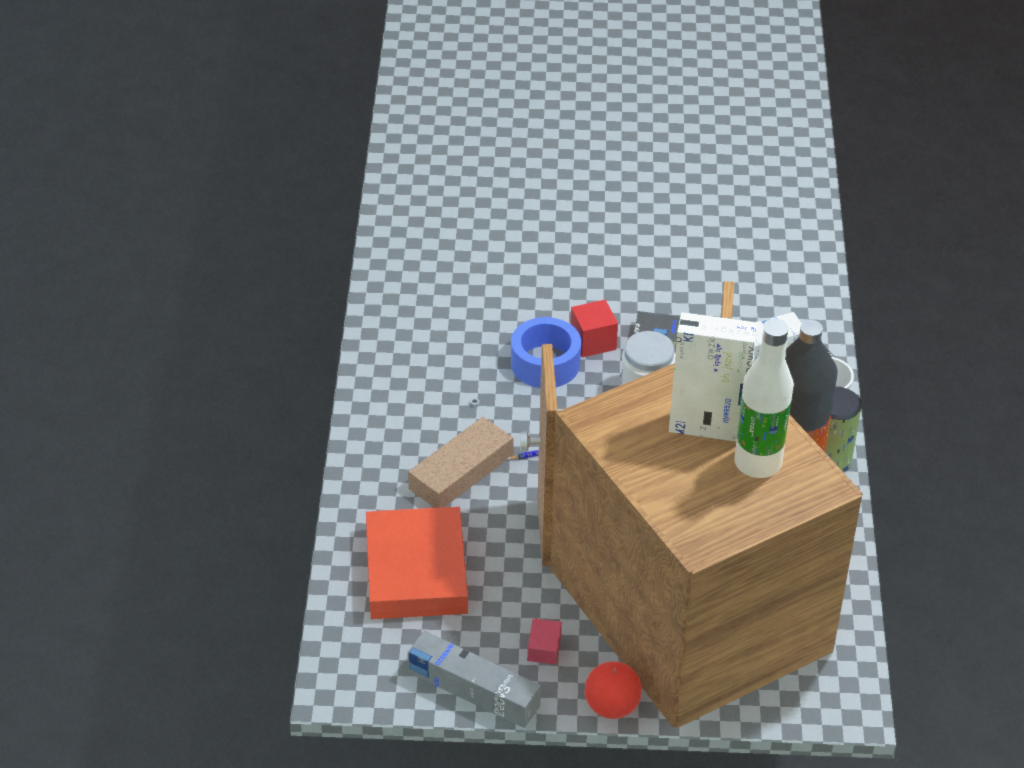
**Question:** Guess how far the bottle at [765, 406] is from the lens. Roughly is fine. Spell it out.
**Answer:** Two hundred sixty-three centimetres

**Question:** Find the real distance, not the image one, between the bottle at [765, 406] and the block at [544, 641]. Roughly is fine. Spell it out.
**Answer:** Forty-nine centimetres

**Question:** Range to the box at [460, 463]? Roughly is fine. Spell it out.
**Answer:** Three hundred eleven centimetres

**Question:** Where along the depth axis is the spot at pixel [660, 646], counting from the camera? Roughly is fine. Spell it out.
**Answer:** Two hundred seventy-seven centimetres

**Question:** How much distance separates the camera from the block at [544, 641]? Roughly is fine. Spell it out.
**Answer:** Two hundred eighty-nine centimetres

